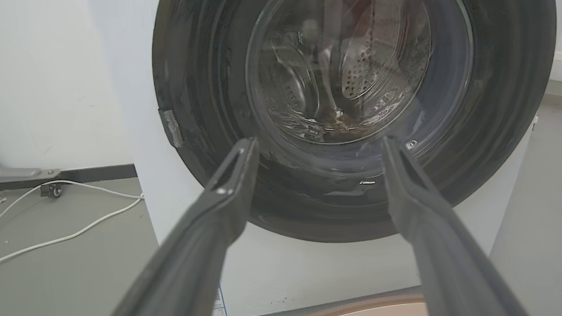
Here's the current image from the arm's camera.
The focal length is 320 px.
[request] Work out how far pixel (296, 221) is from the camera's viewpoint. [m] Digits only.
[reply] 0.489
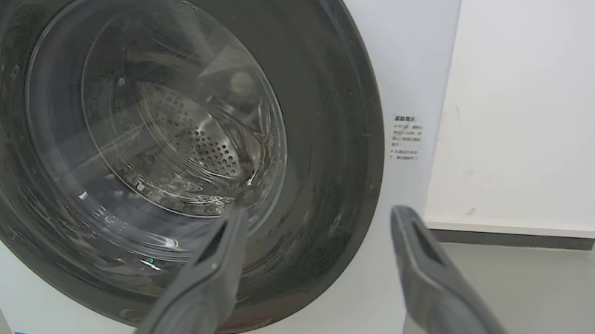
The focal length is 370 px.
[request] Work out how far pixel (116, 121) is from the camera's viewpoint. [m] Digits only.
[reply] 0.478
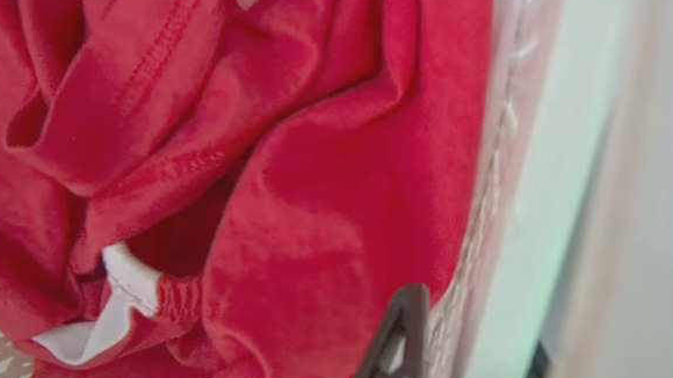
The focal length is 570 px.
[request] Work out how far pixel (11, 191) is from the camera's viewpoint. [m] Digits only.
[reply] 0.200
